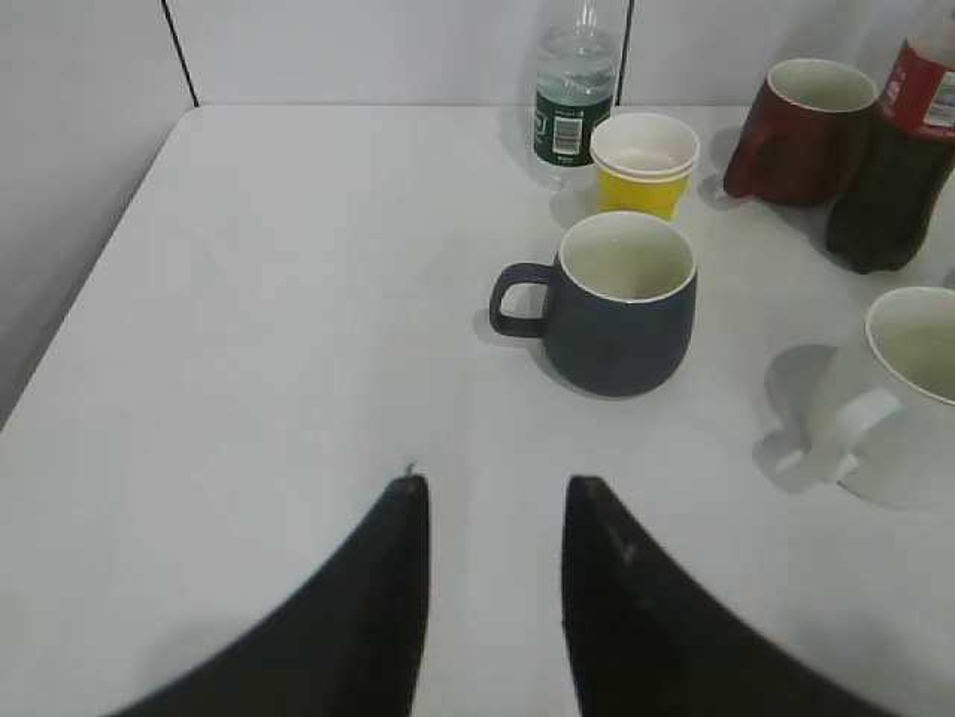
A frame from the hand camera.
The lateral move that lines the hand up with the white mug at (891, 399) is 7in to the right.
The lateral correction needed for the gray cup at (617, 303) is to the right.
For the fingertips to be even with the white mug at (891, 399), the arm must advance 8in.
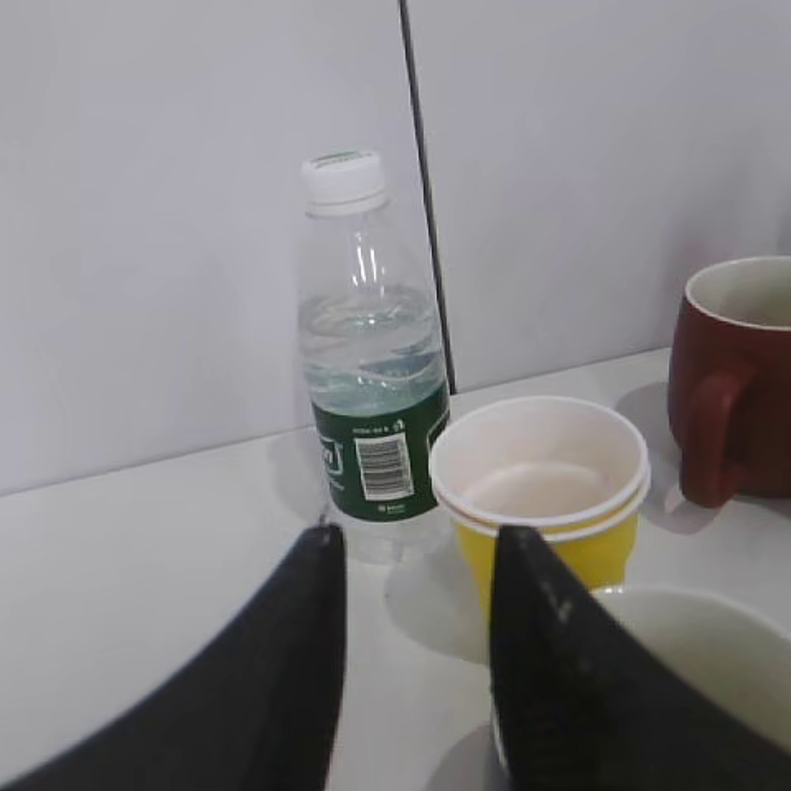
The lateral move that lines the hand up with the yellow cup at (549, 496) is 2in to the right.
The lateral correction needed for the red mug at (776, 371) is to the right.
For the fingertips to be even with the yellow cup at (549, 496), the arm must advance 6in.
